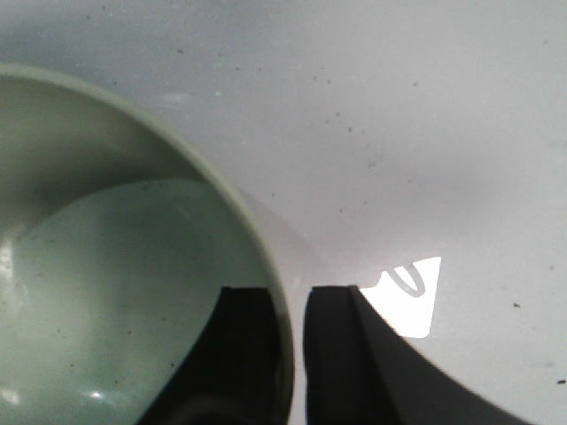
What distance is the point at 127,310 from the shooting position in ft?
0.518

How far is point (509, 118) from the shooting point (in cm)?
14.7

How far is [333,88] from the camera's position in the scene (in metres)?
0.149

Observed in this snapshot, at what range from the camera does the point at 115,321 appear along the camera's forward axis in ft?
0.519

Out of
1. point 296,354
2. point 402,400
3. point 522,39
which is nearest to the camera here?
point 402,400

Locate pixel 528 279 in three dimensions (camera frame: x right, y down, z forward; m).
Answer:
(0.088, 0.027, 0.156)

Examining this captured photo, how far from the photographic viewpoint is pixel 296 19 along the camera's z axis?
5.76 inches

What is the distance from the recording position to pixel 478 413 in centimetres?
6.5

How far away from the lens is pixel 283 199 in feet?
0.517

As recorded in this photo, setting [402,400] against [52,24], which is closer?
[402,400]

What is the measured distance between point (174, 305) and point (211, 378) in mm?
83

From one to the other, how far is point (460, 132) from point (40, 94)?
13.3 cm

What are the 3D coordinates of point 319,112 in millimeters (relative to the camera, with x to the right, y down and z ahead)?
(13, -31, 151)

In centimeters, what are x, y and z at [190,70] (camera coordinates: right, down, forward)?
(-3.1, -4.6, 15.2)

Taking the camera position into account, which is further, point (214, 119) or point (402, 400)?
point (214, 119)

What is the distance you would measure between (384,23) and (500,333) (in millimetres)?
117

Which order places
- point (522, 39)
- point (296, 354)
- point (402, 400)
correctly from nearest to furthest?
1. point (402, 400)
2. point (522, 39)
3. point (296, 354)

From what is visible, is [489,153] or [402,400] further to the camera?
[489,153]

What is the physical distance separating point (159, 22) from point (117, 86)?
26 mm

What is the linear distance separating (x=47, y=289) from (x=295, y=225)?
92 millimetres

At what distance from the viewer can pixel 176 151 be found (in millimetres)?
152

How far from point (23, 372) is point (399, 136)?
6.24 inches

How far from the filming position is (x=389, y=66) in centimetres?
14.7
